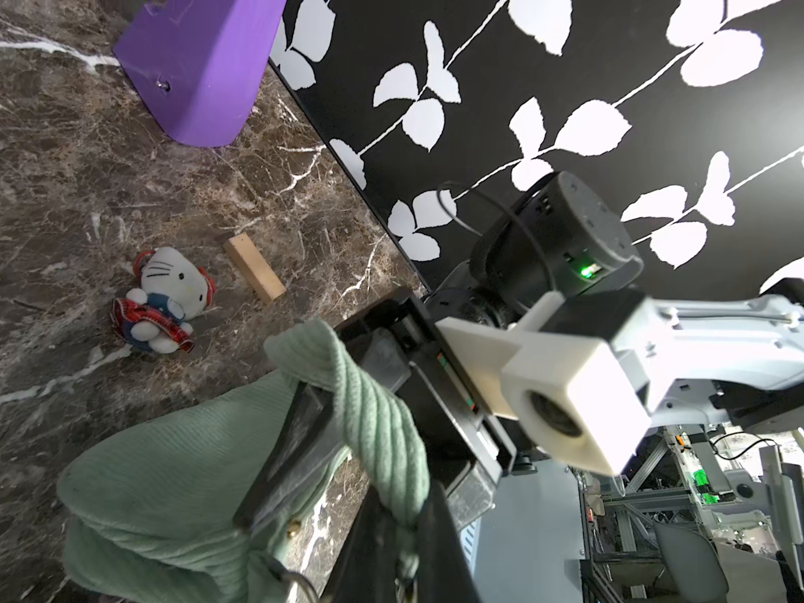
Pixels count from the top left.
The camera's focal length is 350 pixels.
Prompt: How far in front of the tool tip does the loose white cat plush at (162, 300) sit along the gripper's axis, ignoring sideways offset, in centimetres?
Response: Looks like 18.2 cm.

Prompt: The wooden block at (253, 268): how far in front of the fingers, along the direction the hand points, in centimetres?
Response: It's 28.9 cm.

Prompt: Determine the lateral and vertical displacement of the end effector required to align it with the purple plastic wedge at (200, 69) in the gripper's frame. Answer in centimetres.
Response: The in-plane displacement from the gripper axis to the purple plastic wedge at (200, 69) amounts to 19.9 cm to the left and 12.3 cm up.

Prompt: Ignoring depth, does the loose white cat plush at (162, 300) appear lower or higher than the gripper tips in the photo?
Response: In the photo, the loose white cat plush at (162, 300) appears higher than the gripper tips.

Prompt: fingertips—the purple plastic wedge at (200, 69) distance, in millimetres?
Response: It's 405 mm.

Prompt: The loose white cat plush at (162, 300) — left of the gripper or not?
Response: Yes.

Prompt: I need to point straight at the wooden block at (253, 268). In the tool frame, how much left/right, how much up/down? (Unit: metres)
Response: In the end effector's frame, pointing the fingers straight at the wooden block at (253, 268) calls for a shift of 0.167 m to the left and 0.054 m down.

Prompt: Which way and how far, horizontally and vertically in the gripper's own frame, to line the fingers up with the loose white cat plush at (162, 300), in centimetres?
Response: The alignment correction needed for the loose white cat plush at (162, 300) in gripper coordinates is 19.3 cm to the left and 3.6 cm down.

